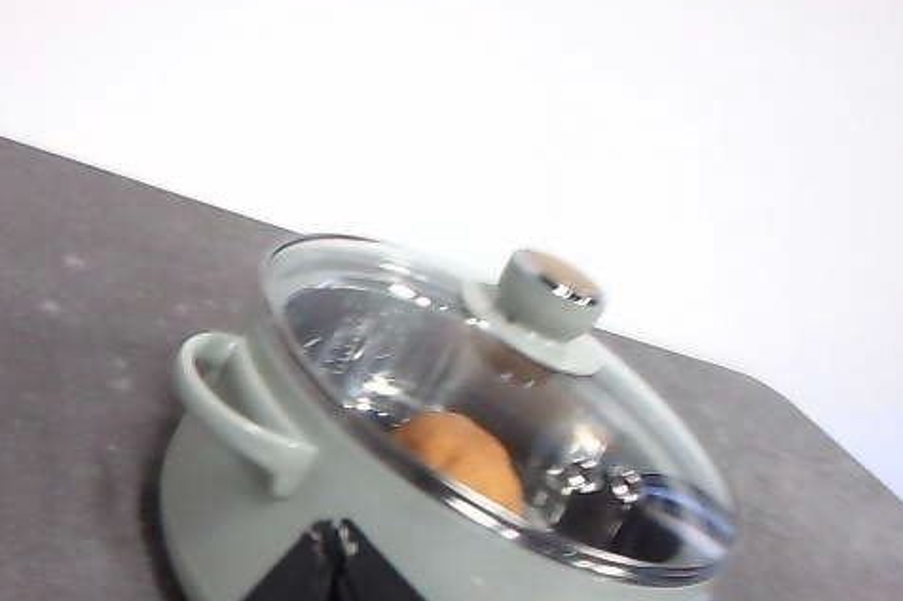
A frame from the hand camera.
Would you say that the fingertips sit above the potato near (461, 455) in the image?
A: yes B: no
B
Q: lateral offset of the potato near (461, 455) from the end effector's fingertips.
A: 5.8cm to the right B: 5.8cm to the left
A
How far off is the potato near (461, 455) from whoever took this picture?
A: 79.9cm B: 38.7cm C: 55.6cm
B
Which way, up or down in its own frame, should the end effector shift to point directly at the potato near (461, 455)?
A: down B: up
A
